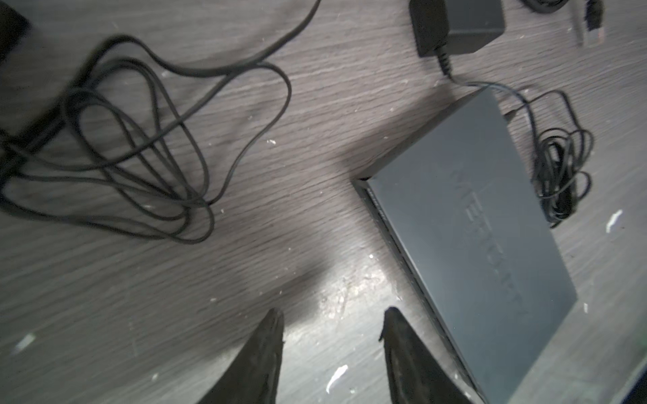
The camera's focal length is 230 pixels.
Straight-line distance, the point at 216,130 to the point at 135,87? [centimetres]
Looks like 3.5 centimetres.
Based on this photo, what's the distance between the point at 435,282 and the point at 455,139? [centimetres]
It's about 7.4 centimetres.
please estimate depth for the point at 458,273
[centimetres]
12.7 centimetres or so.
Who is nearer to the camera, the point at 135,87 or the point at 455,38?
Should be the point at 135,87.
